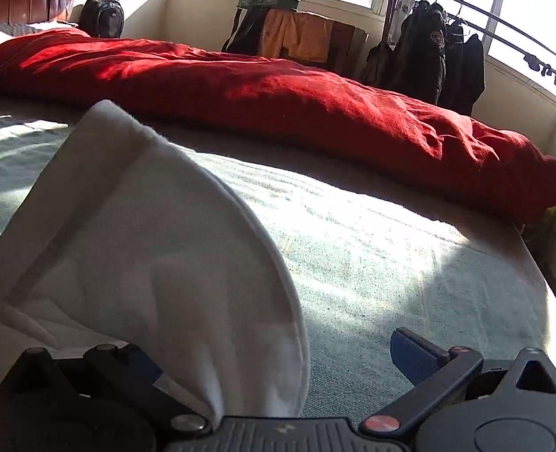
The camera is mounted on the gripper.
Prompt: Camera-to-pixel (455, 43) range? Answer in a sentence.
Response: I'd say 1342 mm.

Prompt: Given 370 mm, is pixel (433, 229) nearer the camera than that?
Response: Nope

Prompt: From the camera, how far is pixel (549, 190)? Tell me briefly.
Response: Depth: 533 mm.

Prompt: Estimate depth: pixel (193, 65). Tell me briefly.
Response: About 643 mm.

